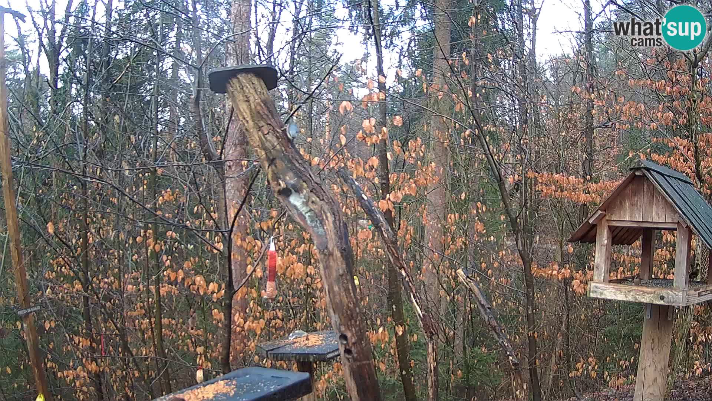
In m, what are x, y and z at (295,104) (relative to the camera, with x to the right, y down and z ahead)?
(-0.43, -0.69, 3.96)

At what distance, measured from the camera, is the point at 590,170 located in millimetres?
8055

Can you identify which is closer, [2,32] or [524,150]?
[2,32]

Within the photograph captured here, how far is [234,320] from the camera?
6.92 meters

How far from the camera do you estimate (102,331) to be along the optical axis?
6996mm

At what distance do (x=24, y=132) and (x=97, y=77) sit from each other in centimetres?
100

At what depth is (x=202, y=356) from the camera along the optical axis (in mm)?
7352

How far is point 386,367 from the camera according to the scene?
28.1 ft

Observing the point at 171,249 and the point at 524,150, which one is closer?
the point at 524,150

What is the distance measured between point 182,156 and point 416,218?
14.3 ft

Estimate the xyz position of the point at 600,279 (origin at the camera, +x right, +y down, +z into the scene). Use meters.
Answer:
(1.88, 0.61, 4.24)

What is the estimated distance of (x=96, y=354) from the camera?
23.2 ft

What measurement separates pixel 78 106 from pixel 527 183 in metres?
6.09

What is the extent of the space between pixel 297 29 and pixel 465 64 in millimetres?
3422

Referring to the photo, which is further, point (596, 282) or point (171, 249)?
point (171, 249)

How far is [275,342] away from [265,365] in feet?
10.7

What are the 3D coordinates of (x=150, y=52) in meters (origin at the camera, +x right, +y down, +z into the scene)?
(-2.87, -2.06, 7.68)

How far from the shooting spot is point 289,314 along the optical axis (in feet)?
26.8

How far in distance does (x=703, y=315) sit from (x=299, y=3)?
6.57 m

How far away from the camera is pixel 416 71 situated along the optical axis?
8484 mm

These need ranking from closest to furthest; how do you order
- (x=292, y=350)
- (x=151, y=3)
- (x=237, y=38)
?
1. (x=292, y=350)
2. (x=237, y=38)
3. (x=151, y=3)

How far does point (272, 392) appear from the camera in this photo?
2775mm

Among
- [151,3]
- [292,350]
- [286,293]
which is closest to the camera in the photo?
[292,350]
